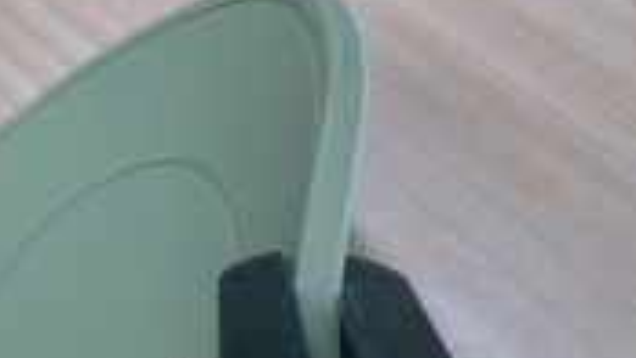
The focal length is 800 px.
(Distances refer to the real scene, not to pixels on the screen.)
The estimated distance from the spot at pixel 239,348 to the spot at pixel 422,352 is two centimetres.
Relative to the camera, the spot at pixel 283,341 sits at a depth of eight centimetres.
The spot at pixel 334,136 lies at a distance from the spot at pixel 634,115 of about eleven centimetres.
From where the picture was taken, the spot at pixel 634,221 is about nineteen centimetres away.
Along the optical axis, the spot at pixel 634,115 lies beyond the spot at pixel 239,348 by twelve centimetres.
